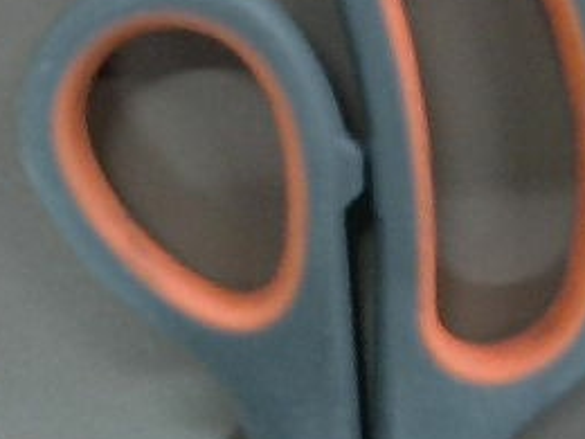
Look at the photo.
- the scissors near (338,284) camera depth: 13.6 centimetres
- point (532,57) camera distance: 13.7 centimetres
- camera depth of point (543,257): 14.4 centimetres
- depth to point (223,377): 14.1 centimetres
